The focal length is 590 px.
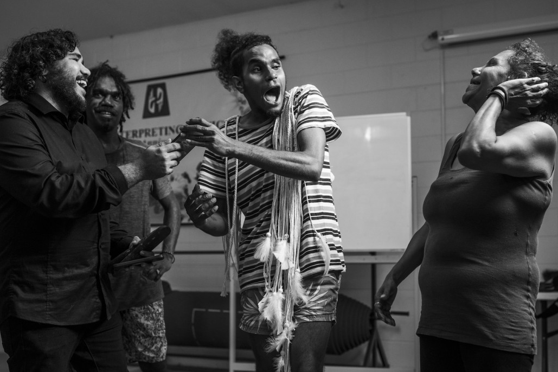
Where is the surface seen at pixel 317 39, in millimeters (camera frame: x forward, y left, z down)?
(4644, -300, -1137)

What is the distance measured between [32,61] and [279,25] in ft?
10.7

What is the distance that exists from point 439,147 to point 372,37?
0.98 metres

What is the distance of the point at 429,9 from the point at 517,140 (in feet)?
10.4

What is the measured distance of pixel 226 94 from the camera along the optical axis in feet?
16.0

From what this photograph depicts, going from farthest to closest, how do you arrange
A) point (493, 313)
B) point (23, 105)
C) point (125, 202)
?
1. point (125, 202)
2. point (23, 105)
3. point (493, 313)

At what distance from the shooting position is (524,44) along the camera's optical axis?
5.19ft

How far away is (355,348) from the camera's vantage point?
430 centimetres

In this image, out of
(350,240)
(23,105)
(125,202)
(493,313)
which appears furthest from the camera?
(350,240)

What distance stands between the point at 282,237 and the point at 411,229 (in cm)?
236

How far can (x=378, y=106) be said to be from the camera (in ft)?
14.5

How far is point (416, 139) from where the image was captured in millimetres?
4269

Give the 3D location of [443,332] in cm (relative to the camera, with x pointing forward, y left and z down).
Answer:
(144, -40, 35)

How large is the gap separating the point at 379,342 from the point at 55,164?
302 cm

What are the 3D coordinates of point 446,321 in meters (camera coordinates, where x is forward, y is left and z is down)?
(1.44, -0.41, 0.33)

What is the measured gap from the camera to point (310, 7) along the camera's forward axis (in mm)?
4667

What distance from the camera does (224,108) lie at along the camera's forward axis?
192 inches

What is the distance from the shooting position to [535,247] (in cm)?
144

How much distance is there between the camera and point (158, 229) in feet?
5.33

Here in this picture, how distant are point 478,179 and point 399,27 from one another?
10.3 ft

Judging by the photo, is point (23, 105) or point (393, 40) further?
point (393, 40)

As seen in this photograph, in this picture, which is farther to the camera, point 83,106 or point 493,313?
point 83,106

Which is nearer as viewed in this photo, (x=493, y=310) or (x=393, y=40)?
(x=493, y=310)
